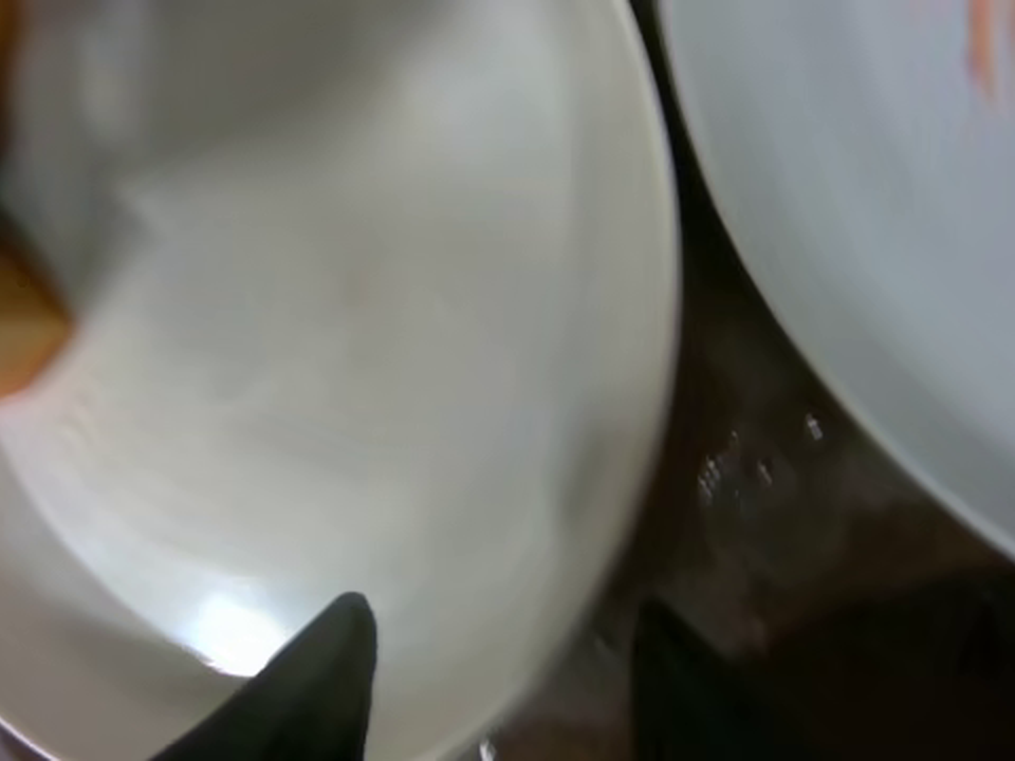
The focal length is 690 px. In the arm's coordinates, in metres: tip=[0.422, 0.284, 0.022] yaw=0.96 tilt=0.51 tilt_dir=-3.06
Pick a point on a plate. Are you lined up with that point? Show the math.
Plate: at (337, 189)
Where the gripper would land: (540, 579)
Offset right in the picture ≈ -0.040 m
Offset up in the picture ≈ 0.067 m
Picture right, in the arm's axes = (cos(yaw), sin(yaw)) = (cos(0.96), sin(0.96)) = (0.574, 0.819)
Picture up, in the arm's axes = (-sin(yaw), cos(yaw)) = (-0.819, 0.574)
Move = offset right × picture right + offset up × picture up = -0.040 × (0.574, 0.819) + 0.067 × (-0.819, 0.574) = (-0.078, 0.006) m
Goal = tip + move = (0.422, 0.284) + (-0.078, 0.006) = (0.344, 0.290) m
Length of the move = √((-0.078)² + 0.006²) = 0.078 m
Lined up (within 0.02 m)? 0.078 ≥ 0.02, so no
